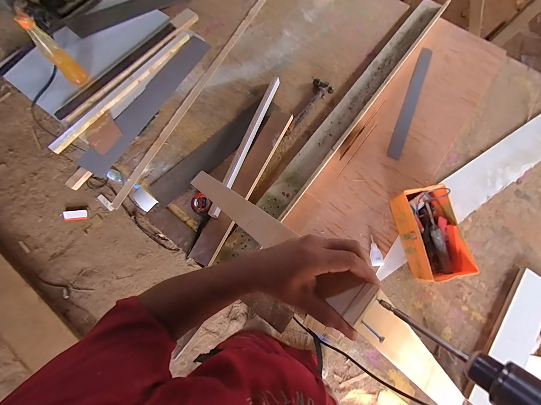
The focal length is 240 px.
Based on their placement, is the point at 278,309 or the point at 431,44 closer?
the point at 278,309

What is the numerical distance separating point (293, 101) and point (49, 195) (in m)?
1.748

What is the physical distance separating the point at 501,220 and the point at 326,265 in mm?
761

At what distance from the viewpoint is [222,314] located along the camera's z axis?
1.371 metres

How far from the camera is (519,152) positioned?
775mm

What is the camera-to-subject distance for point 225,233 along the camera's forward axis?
0.655m

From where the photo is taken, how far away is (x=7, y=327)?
131.5cm

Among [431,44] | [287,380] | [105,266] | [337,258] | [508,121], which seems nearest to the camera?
[337,258]

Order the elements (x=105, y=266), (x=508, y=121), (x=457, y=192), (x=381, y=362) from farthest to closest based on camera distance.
(x=105, y=266), (x=508, y=121), (x=457, y=192), (x=381, y=362)

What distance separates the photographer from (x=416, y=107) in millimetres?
819

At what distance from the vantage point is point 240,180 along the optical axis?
0.710 meters

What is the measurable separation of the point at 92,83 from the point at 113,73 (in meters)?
0.072

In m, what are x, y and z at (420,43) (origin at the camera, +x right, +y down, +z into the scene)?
(0.566, -0.602, 0.902)

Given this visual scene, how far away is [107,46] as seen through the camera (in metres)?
0.843

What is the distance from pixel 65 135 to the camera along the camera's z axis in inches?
28.19

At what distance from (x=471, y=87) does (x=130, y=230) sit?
1.892 meters

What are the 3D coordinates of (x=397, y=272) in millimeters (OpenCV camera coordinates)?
(350, 195, 660)

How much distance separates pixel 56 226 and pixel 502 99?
2.317 m

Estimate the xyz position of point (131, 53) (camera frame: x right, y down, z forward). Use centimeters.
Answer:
(-48.1, -51.6, 82.6)

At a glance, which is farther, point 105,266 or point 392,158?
point 105,266

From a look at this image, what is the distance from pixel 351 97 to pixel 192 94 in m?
0.542

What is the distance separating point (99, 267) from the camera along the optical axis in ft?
4.746
